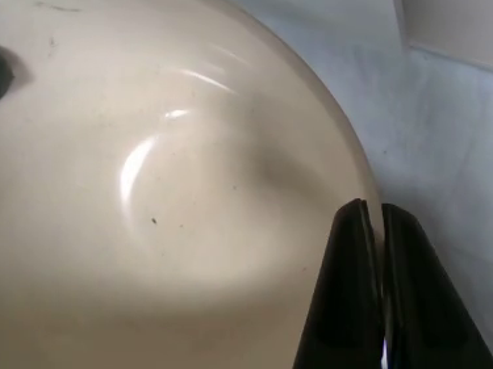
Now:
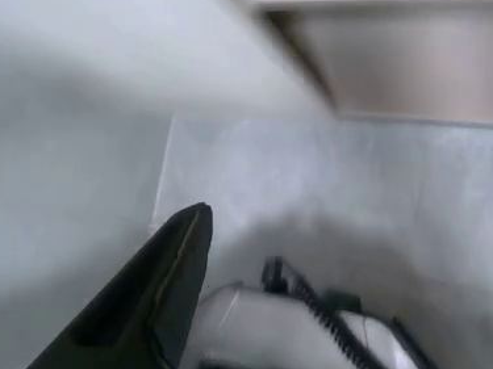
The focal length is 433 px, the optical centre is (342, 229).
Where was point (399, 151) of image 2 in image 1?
[454, 97]
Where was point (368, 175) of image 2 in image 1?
[413, 117]
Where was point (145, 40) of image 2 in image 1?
out of view
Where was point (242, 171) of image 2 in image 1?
hidden
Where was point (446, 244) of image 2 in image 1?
[485, 215]
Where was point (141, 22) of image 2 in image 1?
out of view
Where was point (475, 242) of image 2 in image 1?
out of view
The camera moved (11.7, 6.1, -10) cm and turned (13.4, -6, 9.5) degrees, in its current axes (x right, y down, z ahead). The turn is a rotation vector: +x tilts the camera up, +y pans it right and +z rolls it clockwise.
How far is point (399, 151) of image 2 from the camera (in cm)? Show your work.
Same point in image 1: (454, 97)
Lens distortion: small
Without the rotation = (454, 97) rotated by (-13.4, 6, -9.5) degrees = (482, 180)
Parallax in x = 482 - 399 = 83 px
Pixels from centre = 482 - 342 = 140 px
Depth = (focal length * move right - pixels from centre * move ahead) / parallax = (433 * 11.7 - 140 * (-10)) / 83 = (5066.1 - (-1400)) / 83 = 6466.1 / 83 = 77.9 cm
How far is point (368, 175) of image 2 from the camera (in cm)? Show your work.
Same point in image 1: (413, 117)
Lens distortion: small
Without the rotation = (413, 117) rotated by (-13.4, 6, -9.5) degrees = (446, 205)
Parallax in x = 446 - 368 = 78 px
Pixels from centre = 446 - 342 = 104 px
Depth = (focal length * move right - pixels from centre * move ahead) / parallax = (433 * 11.7 - 104 * (-10)) / 78 = (5066.1 - (-1040)) / 78 = 6106.1 / 78 = 78.3 cm
